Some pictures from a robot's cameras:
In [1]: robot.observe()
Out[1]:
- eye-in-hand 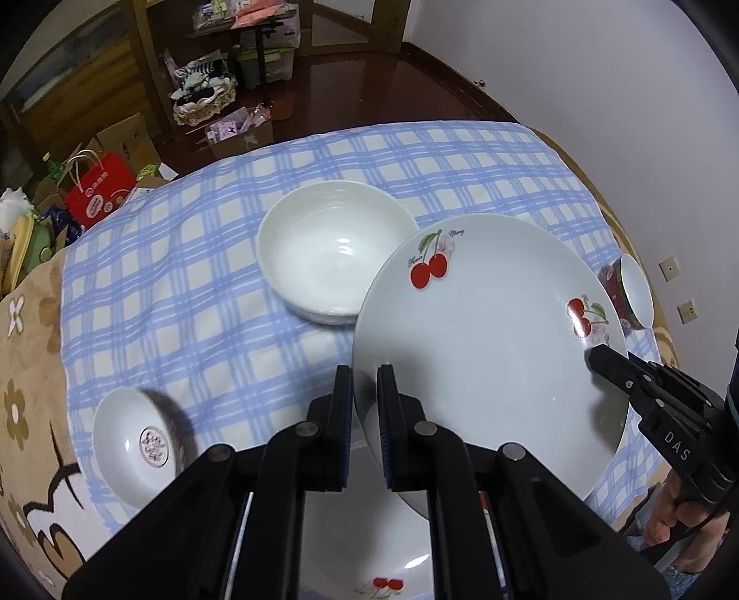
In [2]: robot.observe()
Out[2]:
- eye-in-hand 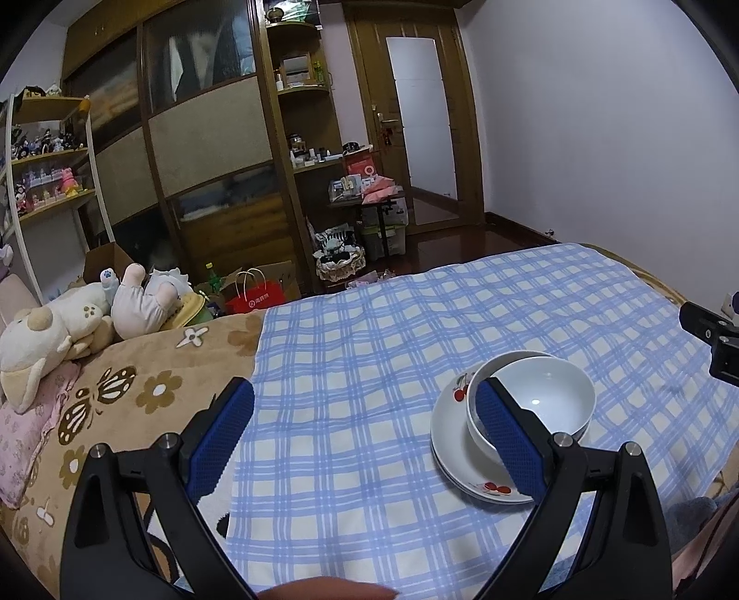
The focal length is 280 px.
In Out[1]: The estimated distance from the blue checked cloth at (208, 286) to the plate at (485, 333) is two hundred fifty-three millimetres.
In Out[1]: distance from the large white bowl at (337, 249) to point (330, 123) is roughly one thousand twenty-four millimetres
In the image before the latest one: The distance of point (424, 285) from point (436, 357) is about forty-one millimetres.
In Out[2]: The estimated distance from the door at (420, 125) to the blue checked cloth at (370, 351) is two thousand sixty-five millimetres.
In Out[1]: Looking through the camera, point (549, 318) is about one hundred sixty-seven millimetres away.
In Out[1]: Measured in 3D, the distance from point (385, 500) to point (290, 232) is two hundred fifty-five millimetres.
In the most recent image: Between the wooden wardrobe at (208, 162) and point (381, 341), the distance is one thousand three hundred twenty-seven millimetres.
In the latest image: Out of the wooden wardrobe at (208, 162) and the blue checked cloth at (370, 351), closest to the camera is the blue checked cloth.
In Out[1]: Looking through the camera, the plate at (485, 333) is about one hundred sixty-three millimetres away.
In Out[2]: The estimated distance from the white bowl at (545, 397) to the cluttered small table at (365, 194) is one thousand two hundred thirty-seven millimetres.
